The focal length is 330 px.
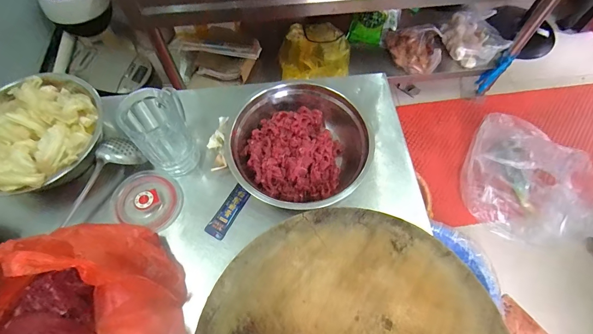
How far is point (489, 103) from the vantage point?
1574mm

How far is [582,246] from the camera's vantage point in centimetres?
120.9

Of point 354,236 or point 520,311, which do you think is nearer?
point 354,236

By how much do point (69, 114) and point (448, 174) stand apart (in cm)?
134.8

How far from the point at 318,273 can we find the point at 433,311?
15.2 centimetres

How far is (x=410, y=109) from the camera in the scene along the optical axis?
1552 mm

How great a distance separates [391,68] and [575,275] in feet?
3.563

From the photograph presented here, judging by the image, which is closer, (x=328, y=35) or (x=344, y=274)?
(x=344, y=274)

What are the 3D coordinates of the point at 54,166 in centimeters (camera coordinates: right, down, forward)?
(-35.0, 0.0, 47.9)

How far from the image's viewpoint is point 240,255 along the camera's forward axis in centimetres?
44.2

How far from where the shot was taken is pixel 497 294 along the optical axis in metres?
0.840

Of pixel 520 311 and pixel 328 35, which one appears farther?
pixel 328 35

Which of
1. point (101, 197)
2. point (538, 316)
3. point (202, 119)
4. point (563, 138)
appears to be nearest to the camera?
point (101, 197)

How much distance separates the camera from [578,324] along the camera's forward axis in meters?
1.174

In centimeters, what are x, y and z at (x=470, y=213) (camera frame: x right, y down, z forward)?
(70.2, 18.6, 130.4)

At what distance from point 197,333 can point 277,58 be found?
131.1 centimetres

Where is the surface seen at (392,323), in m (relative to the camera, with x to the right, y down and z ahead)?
(0.122, 0.199, 0.411)

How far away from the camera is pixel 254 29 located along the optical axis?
1.450 metres

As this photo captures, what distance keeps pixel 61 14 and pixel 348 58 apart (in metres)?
1.246

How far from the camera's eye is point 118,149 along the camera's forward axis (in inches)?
19.79

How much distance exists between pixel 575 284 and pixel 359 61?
125.3cm

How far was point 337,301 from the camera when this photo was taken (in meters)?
0.422

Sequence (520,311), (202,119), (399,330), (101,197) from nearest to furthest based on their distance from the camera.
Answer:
1. (399,330)
2. (101,197)
3. (202,119)
4. (520,311)
